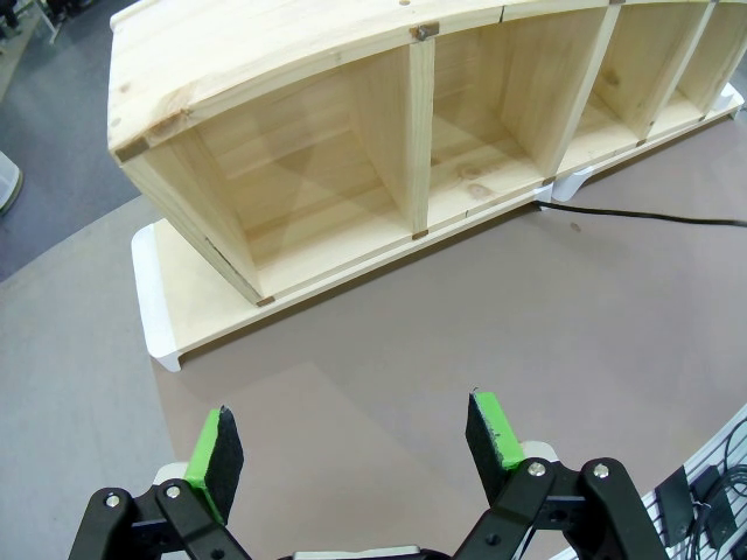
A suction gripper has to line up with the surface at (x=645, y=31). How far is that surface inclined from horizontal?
86°.
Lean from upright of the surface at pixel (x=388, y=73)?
1°.
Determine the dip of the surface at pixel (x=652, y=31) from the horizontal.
87°.
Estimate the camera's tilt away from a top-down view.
23°.
